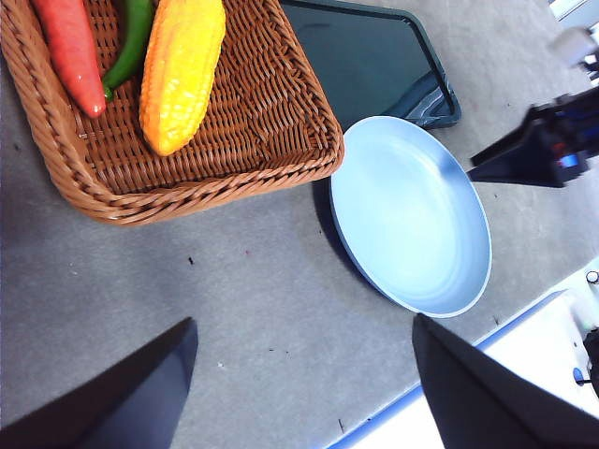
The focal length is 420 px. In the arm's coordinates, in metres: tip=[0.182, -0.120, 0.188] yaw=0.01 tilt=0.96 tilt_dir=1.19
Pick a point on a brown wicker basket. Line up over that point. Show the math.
Brown wicker basket: at (269, 136)
Going straight down, the gripper lands at: (169, 397)
Offset right in the image ≈ 0.042 m
Offset up in the image ≈ 0.195 m
Image right, in the arm's axes = (cos(yaw), sin(yaw)) = (cos(0.01), sin(0.01)) = (1.000, 0.010)
Image up, in the arm's axes = (-sin(yaw), cos(yaw)) = (-0.010, 1.000)
Move = offset right × image right + offset up × image up = 0.042 × (1.000, 0.010) + 0.195 × (-0.010, 1.000) = (0.040, 0.195) m
Target = tip + move = (0.182, -0.120) + (0.040, 0.195) = (0.222, 0.075) m
Distance to move = √(0.040² + 0.195²) = 0.199 m
Lined up before the move (within 0.02 m)? 0.199 ≥ 0.02, so no
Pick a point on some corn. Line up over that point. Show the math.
Corn: at (188, 30)
Going straight down, the gripper lands at: (169, 397)
Offset right in the image ≈ -0.038 m (measured in the arm's xy plane; from this camera angle, the point appears right of the landing spot)
Offset up in the image ≈ 0.219 m
Image right, in the arm's axes = (cos(yaw), sin(yaw)) = (cos(0.01), sin(0.01)) = (1.000, 0.010)
Image up, in the arm's axes = (-sin(yaw), cos(yaw)) = (-0.010, 1.000)
Move = offset right × image right + offset up × image up = -0.038 × (1.000, 0.010) + 0.219 × (-0.010, 1.000) = (-0.040, 0.219) m
Target = tip + move = (0.182, -0.120) + (-0.040, 0.219) = (0.142, 0.099) m
Distance to move = √((-0.040)² + 0.219²) = 0.223 m
Lined up before the move (within 0.02 m)? 0.223 ≥ 0.02, so no
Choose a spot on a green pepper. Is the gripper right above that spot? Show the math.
Green pepper: at (136, 27)
Going straight down, the gripper lands at: (169, 397)
Offset right in the image ≈ -0.070 m
Offset up in the image ≈ 0.231 m
Image right, in the arm's axes = (cos(yaw), sin(yaw)) = (cos(0.01), sin(0.01)) = (1.000, 0.010)
Image up, in the arm's axes = (-sin(yaw), cos(yaw)) = (-0.010, 1.000)
Move = offset right × image right + offset up × image up = -0.070 × (1.000, 0.010) + 0.231 × (-0.010, 1.000) = (-0.072, 0.230) m
Target = tip + move = (0.182, -0.120) + (-0.072, 0.230) = (0.110, 0.110) m
Distance to move = √((-0.072)² + 0.230²) = 0.241 m
Lined up (within 0.02 m)? 0.241 ≥ 0.02, so no
